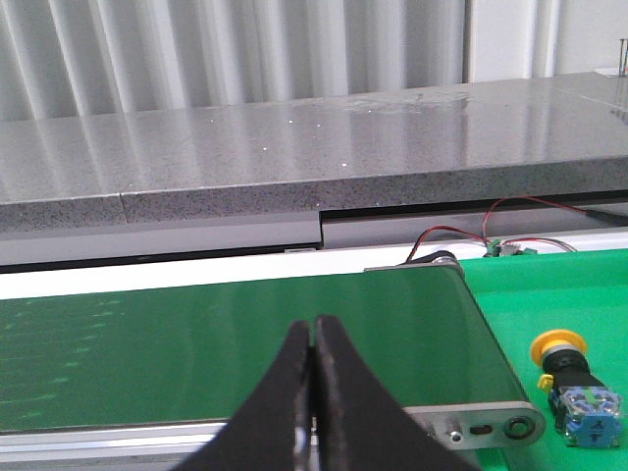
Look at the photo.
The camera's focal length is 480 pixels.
<question>Depth to point <127, 116>, please. (Unit: inches)</question>
<answer>40.9 in</answer>
<question>Looking at this photo, what's the depth of the button located at <572, 385> in inches?</question>
<answer>12.5 in</answer>
<question>In this picture, how far from the camera is point <619, 187> in inches?</question>
<answer>21.4 in</answer>
<question>What is the distance between the camera and the green belt located at <244, 338> in inches?</question>
<answer>13.0 in</answer>
